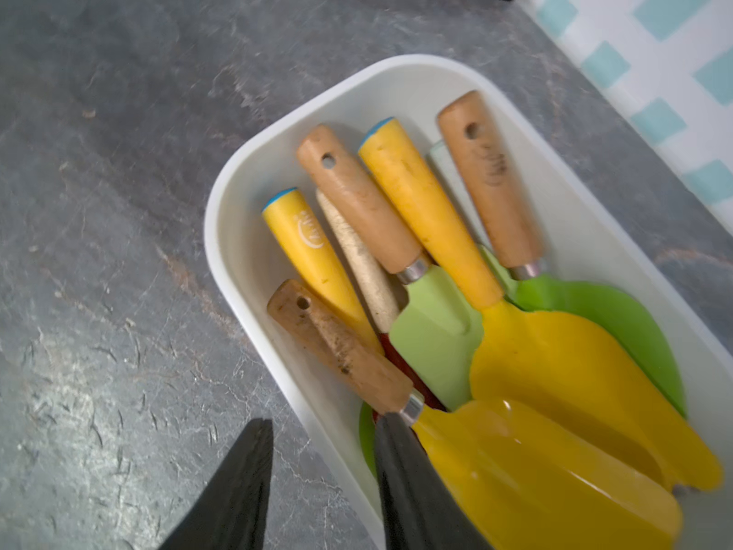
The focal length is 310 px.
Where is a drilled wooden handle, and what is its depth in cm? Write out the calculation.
Position in the image: (466, 124)
Endpoints: (455, 100), (528, 263)
Span in the image = √((528 − 455)² + (263 − 100)²) = 179 px
Actual span ≈ 8.2 cm
Distance from the camera = focal length × actual span / span in the image = 310 × 8.2 / 179 = 14.2 cm
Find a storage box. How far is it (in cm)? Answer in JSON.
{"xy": [405, 86], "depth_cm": 16.8}
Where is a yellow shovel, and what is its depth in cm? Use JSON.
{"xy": [549, 360], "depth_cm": 14.9}
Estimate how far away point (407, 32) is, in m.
0.250
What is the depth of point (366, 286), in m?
0.172
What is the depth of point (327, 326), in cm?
15.2
